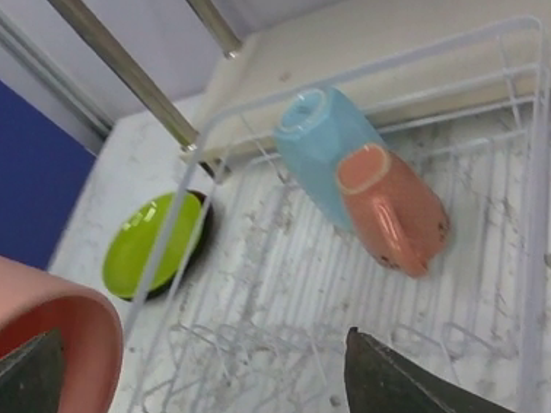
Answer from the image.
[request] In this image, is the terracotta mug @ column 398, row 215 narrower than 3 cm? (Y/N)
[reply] N
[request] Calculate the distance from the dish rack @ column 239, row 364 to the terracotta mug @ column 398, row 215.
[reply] approximately 21.0 cm
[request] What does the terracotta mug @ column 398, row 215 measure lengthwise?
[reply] approximately 9.8 cm
